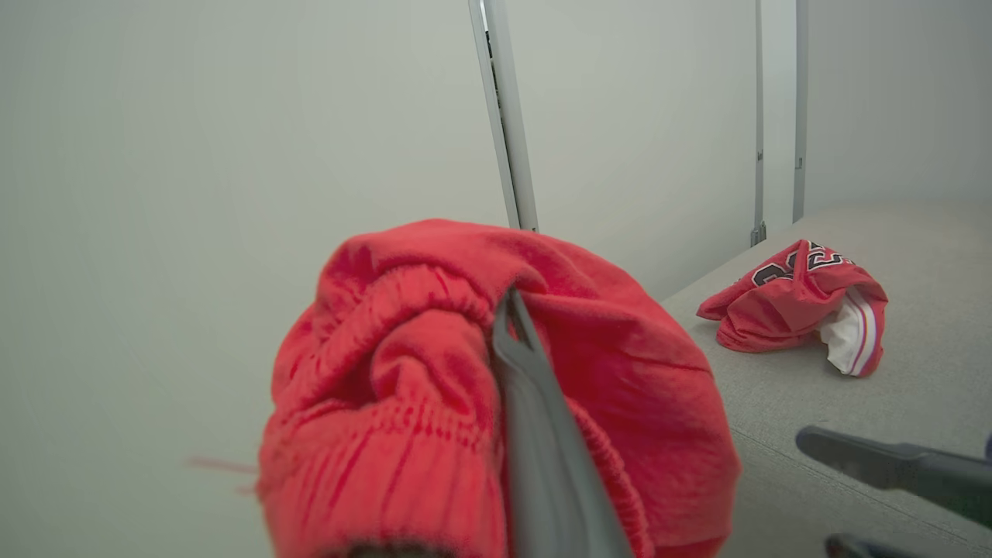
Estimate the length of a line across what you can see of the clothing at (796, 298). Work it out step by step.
Actual span ≈ 13.8 cm
Edge pixels: (786, 347), (810, 241)
Span in pixels = sqrt((810 - 786)^2 + (347 - 241)^2) = 109 px
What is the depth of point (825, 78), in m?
1.08
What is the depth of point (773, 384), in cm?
44.4
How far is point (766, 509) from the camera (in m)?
0.39
